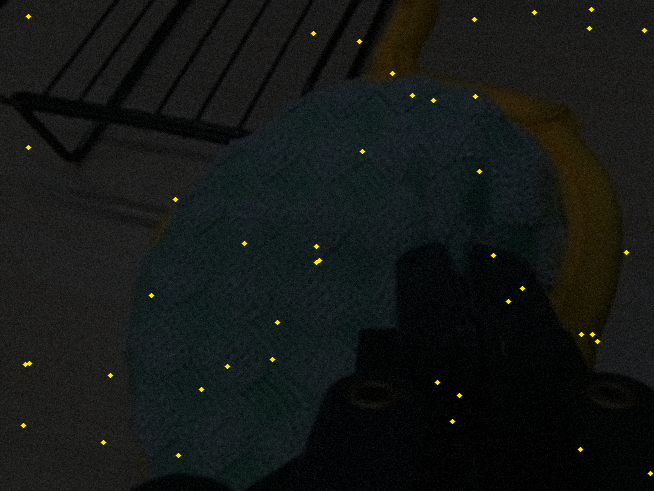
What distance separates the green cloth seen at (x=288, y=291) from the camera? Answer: Around 12.6 cm.
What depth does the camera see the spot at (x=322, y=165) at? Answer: Around 13.5 cm.
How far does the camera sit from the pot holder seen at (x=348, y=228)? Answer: Around 12.3 cm.
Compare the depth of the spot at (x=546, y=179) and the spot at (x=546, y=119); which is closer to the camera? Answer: The spot at (x=546, y=179).
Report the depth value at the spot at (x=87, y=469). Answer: Around 21.8 cm.
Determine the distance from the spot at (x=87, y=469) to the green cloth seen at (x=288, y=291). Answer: Around 13.4 cm.
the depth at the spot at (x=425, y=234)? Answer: Around 11.6 cm.
